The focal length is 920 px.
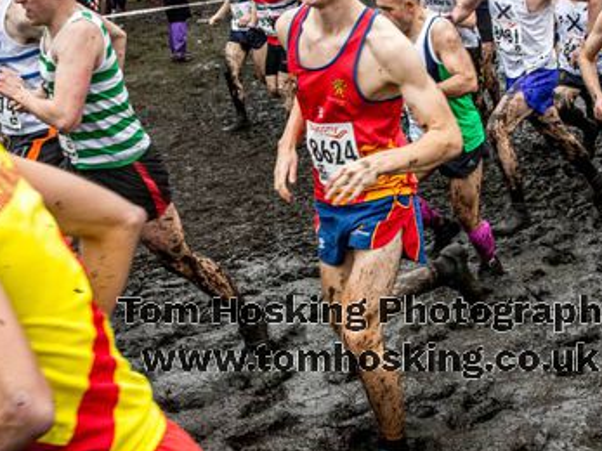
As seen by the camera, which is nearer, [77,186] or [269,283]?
[77,186]

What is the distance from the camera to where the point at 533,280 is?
18.4 feet

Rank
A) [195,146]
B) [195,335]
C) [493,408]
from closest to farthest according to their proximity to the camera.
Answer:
[493,408] → [195,335] → [195,146]

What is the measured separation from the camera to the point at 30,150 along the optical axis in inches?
205

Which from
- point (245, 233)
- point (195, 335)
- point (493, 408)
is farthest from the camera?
point (245, 233)

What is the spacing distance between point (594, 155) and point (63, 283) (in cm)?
718

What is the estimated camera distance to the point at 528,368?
4.57 metres

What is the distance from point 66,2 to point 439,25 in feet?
6.68

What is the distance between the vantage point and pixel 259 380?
15.4 ft

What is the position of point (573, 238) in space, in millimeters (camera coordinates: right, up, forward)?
(1877, -91, 6199)

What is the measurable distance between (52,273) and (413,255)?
2.35m

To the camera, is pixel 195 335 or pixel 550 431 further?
pixel 195 335

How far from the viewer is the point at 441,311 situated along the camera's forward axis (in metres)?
5.31

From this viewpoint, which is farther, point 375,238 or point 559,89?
point 559,89

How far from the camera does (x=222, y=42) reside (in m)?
16.1

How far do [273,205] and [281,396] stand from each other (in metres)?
3.17

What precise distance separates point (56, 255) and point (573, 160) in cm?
560

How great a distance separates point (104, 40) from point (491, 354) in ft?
8.15

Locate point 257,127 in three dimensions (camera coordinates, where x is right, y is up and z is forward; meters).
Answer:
(-0.47, 1.08, 10.11)

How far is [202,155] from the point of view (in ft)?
30.2

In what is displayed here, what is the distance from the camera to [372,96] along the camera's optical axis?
3.51m

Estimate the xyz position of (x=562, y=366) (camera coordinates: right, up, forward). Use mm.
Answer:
(1320, -714, 4548)

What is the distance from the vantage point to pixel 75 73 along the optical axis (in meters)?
4.20
